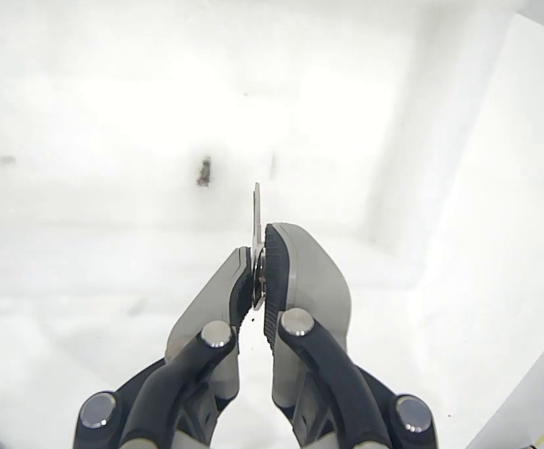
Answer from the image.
Q: Is pixel <416, 211> at a shallower depth than pixel <32, 95>? (yes/no)
A: no
Q: Estimate depth: pixel <276, 259>.
A: 108 millimetres
Q: From the camera, how far is pixel <75, 120>?
A: 152 millimetres
Q: How far back from the lens is pixel <133, 93>?
A: 153 millimetres
Q: How much distance lies between pixel <32, 95> and pixel <416, 211>, point to point?
A: 240 millimetres
